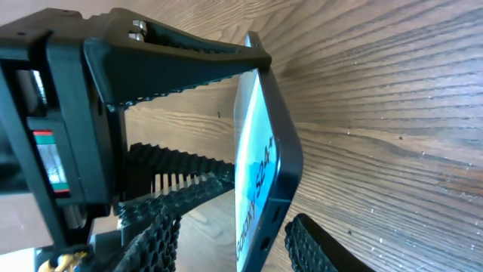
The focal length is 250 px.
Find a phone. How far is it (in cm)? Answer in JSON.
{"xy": [269, 162], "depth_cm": 7.4}
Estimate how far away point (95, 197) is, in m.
0.100
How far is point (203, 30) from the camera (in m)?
0.386
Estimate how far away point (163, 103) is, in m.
0.505
